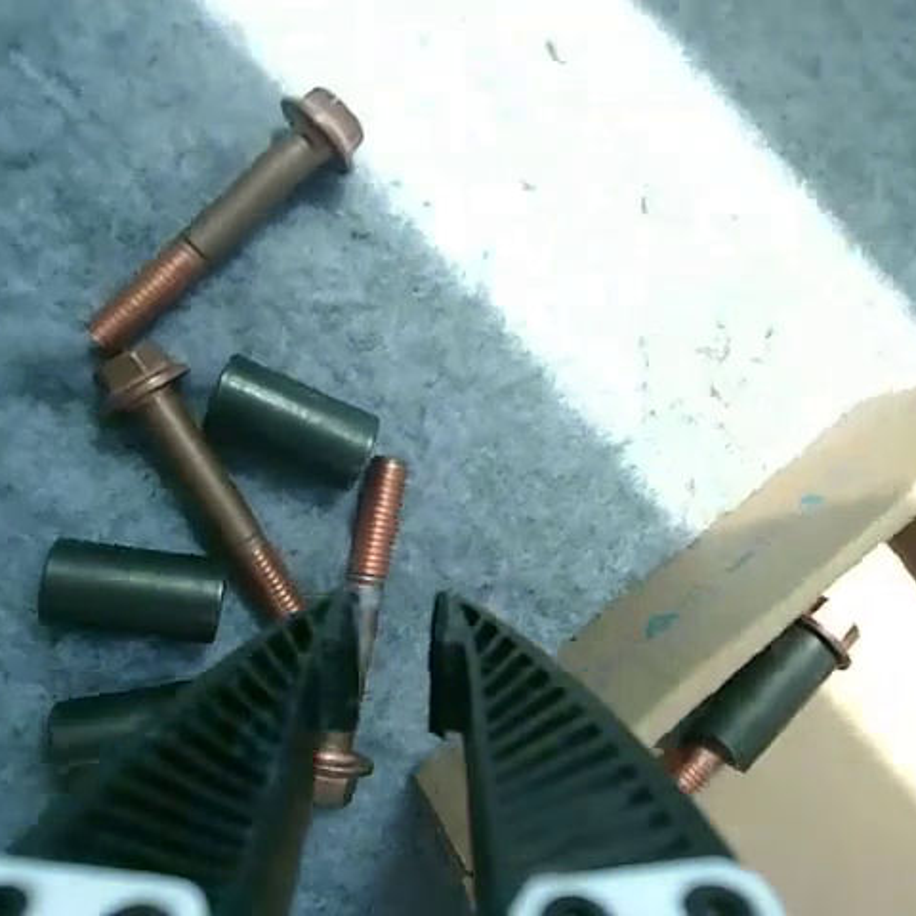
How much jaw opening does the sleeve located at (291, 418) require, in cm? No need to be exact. The sleeve located at (291, 418): about 2 centimeters.
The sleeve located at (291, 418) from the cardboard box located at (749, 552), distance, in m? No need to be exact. About 0.10 meters.
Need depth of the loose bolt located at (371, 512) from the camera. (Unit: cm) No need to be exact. 19 centimeters from the camera.
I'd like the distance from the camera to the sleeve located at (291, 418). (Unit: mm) Close to 179 millimeters.
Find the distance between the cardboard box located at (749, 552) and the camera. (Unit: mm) 189 millimeters or so.
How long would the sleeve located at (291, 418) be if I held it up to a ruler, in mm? 34 millimeters, roughly.
